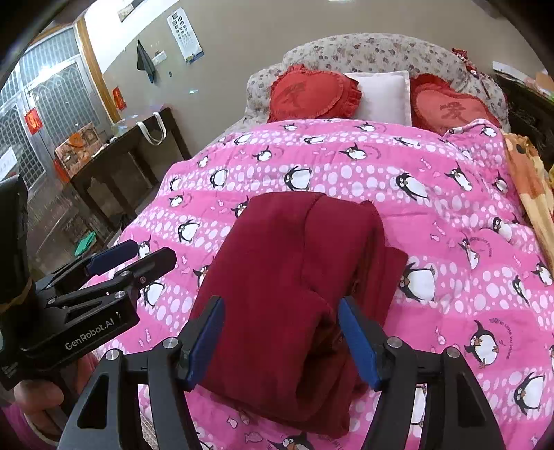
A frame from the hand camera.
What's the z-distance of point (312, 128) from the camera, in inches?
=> 18.2 inches.
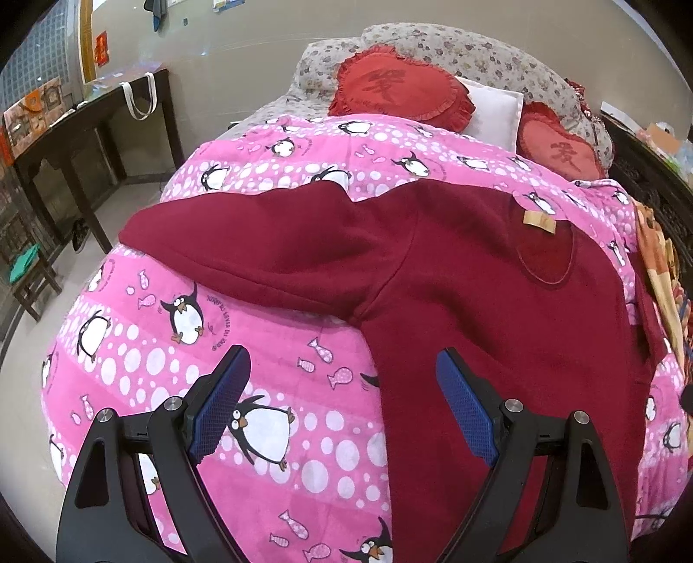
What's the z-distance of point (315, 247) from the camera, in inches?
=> 9.3 inches.
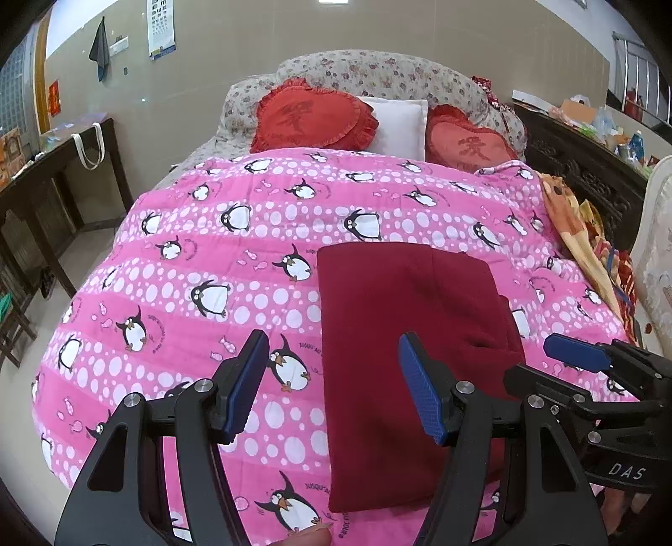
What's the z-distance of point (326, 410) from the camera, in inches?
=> 7.1 inches.
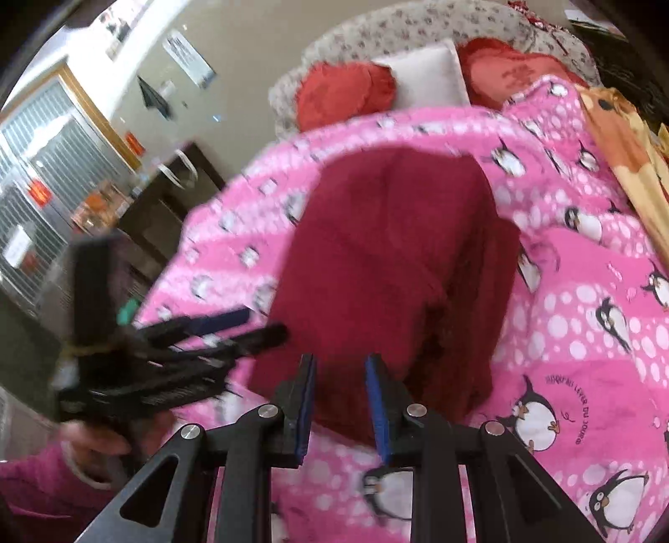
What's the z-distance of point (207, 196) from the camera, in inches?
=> 75.0 inches.
